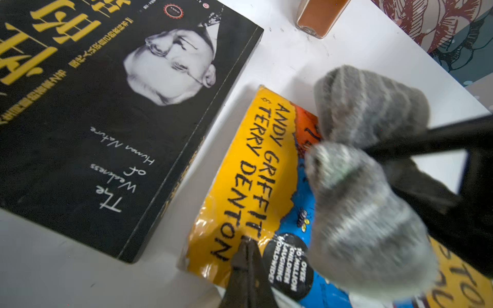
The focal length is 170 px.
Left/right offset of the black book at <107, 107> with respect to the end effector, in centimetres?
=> left by 8.5
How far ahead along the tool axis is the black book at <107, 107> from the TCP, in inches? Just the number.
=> 1.7
